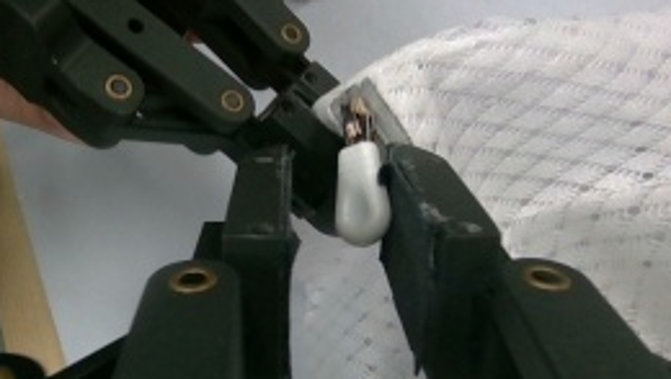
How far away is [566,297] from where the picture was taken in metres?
0.069

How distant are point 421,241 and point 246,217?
0.024m

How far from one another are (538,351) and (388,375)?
11.5 cm

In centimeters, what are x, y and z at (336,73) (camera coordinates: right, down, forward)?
(0.0, -4.6, 22.3)

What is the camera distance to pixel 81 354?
8.11 inches

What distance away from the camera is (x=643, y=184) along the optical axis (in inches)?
6.57

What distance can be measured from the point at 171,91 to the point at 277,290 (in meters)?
0.054

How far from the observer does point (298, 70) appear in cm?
12.8

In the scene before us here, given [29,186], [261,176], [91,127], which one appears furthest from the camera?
[29,186]

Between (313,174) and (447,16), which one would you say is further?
(447,16)

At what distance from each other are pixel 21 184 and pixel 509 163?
0.218 metres

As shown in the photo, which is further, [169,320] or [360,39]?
[360,39]

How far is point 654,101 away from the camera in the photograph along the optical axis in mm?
169

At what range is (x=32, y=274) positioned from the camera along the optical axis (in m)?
0.231

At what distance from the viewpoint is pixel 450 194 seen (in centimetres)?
8.2

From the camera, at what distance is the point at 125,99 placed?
0.101 meters

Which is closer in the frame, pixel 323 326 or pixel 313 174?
pixel 313 174

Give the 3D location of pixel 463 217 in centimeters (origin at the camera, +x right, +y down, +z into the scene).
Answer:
(1.7, 0.4, 7.5)

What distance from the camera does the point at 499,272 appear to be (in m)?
0.074

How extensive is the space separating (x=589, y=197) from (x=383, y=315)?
0.071 metres

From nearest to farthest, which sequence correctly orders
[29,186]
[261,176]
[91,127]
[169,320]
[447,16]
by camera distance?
[169,320] < [261,176] < [91,127] < [447,16] < [29,186]

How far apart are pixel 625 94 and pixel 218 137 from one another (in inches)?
4.80

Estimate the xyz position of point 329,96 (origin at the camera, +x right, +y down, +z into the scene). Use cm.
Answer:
(-0.2, -2.0, 11.9)
